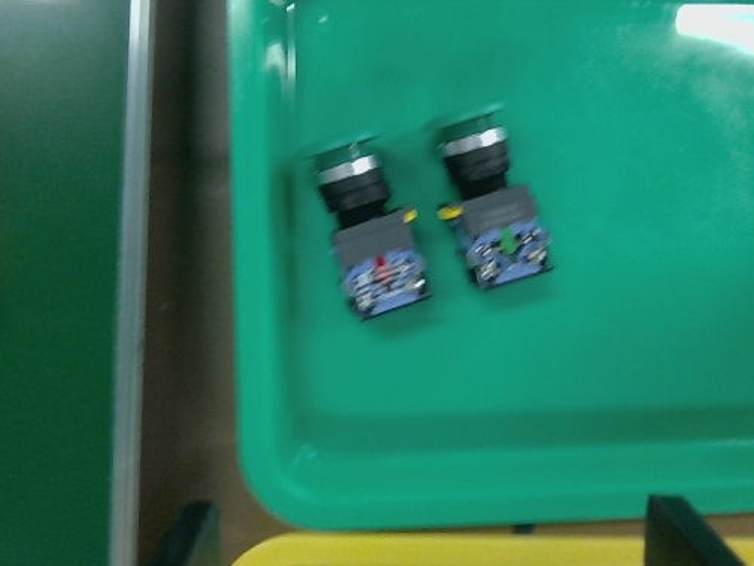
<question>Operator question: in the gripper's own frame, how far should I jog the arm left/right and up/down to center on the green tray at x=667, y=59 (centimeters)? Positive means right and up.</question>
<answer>[13, 14]</answer>
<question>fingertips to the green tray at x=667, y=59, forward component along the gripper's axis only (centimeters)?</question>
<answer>19</answer>
